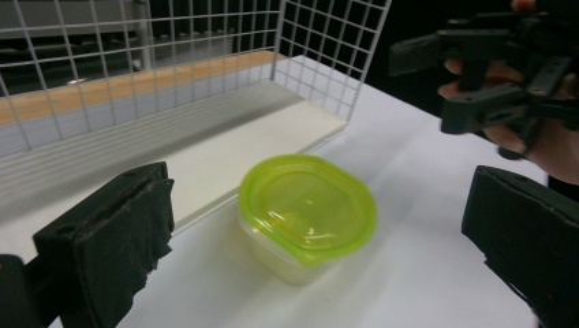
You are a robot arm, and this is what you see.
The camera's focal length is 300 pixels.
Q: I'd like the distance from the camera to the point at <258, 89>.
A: 45.8 centimeters
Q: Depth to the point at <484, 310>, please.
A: 24.9 centimeters
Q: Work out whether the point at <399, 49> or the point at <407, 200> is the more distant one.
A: The point at <407, 200>
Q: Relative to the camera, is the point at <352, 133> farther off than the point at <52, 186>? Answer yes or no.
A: Yes
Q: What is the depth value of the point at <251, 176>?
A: 23.0 centimeters
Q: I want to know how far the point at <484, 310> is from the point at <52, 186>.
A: 37.7 centimeters
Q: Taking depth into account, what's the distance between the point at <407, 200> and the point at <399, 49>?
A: 18.4 centimeters
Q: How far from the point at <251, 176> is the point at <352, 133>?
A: 25.1 centimeters
